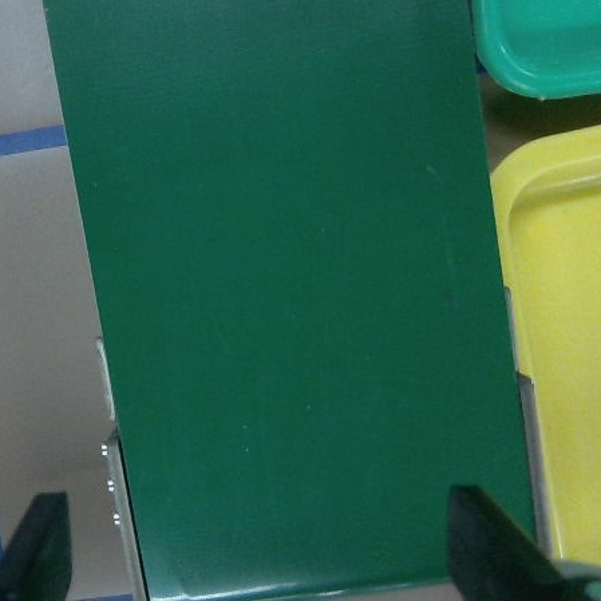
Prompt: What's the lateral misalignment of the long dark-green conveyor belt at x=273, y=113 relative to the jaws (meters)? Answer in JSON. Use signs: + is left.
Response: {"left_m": -0.011}

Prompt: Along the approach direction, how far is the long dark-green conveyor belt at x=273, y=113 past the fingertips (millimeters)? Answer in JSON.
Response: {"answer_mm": 77}

